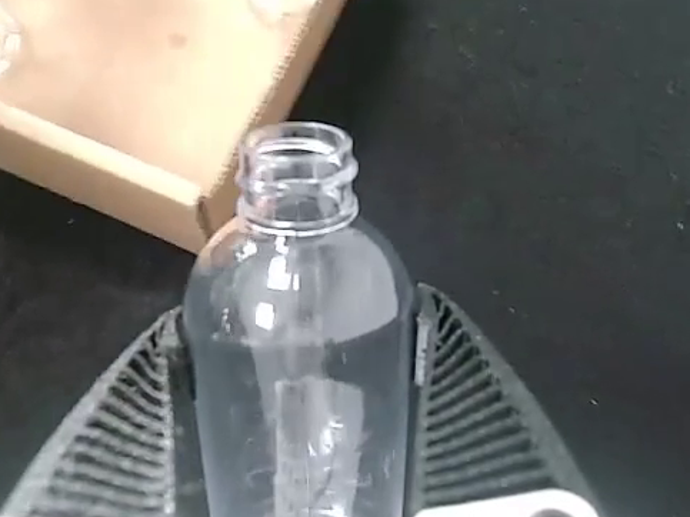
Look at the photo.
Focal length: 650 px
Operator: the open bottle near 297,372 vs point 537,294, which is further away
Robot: Point 537,294
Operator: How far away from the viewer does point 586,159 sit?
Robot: 0.245 m
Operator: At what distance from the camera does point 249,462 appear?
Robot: 0.119 m
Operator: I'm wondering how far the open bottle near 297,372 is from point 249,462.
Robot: 0.020 m
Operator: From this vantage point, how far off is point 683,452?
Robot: 0.217 m
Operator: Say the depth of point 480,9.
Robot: 0.261 m
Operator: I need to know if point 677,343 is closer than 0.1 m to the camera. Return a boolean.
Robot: False
